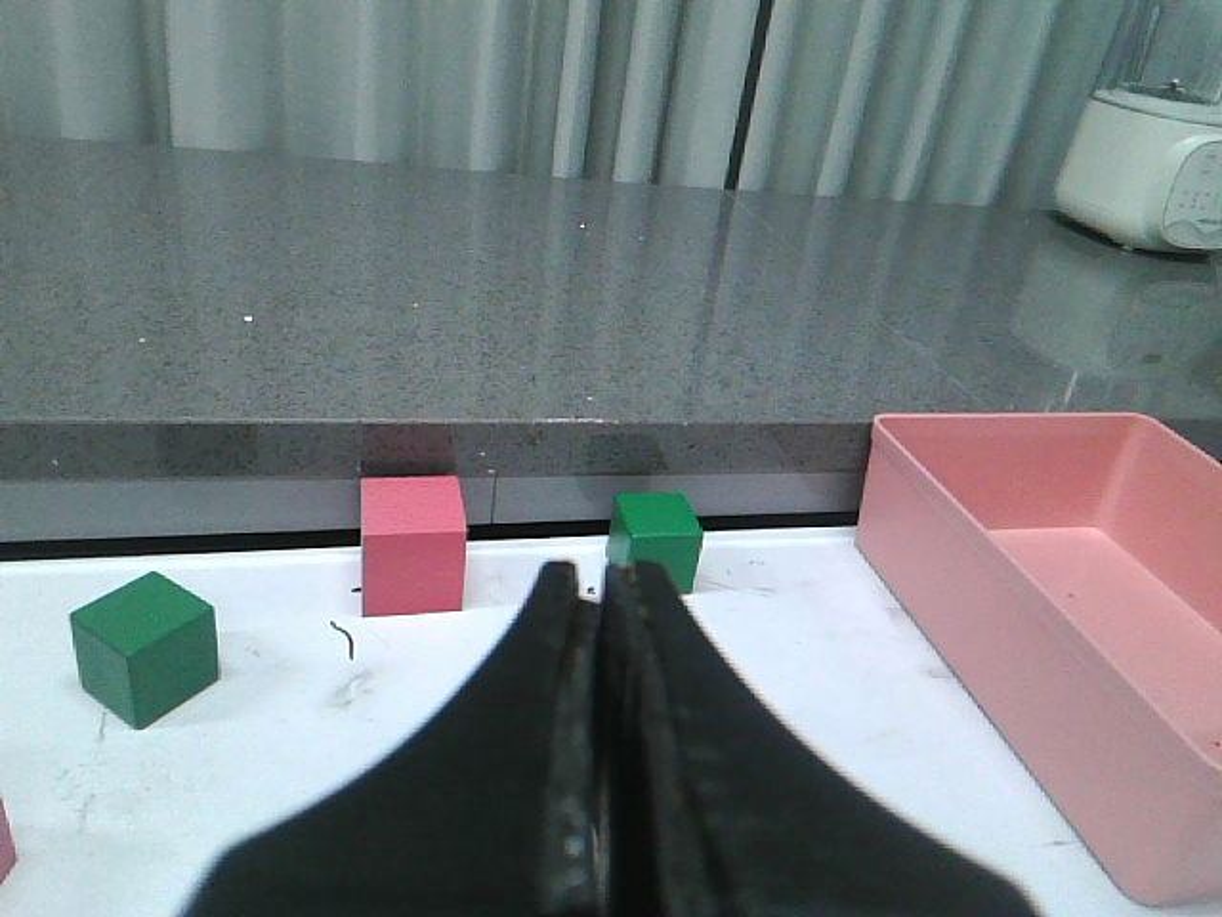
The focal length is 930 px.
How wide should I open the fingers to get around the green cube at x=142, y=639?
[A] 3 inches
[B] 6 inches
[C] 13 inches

A

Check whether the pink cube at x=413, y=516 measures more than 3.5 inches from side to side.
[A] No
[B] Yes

A

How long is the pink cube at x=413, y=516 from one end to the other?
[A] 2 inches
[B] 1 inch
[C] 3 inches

C

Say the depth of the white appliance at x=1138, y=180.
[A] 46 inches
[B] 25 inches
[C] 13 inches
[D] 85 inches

A

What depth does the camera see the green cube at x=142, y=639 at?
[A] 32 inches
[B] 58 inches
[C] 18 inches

C

